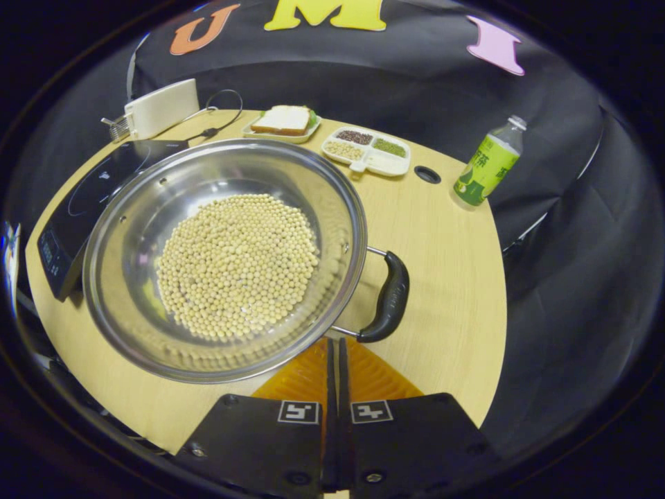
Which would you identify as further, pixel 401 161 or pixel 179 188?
pixel 401 161

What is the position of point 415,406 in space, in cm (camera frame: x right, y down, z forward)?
(3.2, 6.7, 6.0)

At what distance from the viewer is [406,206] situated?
31.8 cm

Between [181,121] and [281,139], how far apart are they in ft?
1.374

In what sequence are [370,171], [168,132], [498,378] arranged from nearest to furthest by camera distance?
[498,378], [370,171], [168,132]

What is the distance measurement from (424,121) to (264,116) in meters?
0.435

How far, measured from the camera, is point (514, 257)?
732mm

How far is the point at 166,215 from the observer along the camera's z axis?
0.219 meters

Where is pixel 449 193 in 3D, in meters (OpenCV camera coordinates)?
(0.213, -0.118, 0.355)

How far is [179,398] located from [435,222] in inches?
15.93

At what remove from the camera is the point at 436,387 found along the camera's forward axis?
0.168 m

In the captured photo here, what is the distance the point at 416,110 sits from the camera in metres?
0.481

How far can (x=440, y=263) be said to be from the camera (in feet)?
0.863

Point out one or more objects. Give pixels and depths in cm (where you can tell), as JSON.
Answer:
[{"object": "white toaster", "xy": [161, 108]}, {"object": "wide steel pot", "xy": [179, 194], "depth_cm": 22.8}, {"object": "black induction cooktop", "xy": [85, 201]}, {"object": "sandwich", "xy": [282, 121], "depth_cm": 37.5}, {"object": "green bottle", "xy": [486, 163], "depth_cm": 25.6}]

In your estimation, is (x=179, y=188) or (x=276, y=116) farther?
(x=276, y=116)

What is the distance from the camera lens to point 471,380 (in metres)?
0.172

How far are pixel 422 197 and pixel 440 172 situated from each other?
0.422 ft

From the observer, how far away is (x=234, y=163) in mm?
244
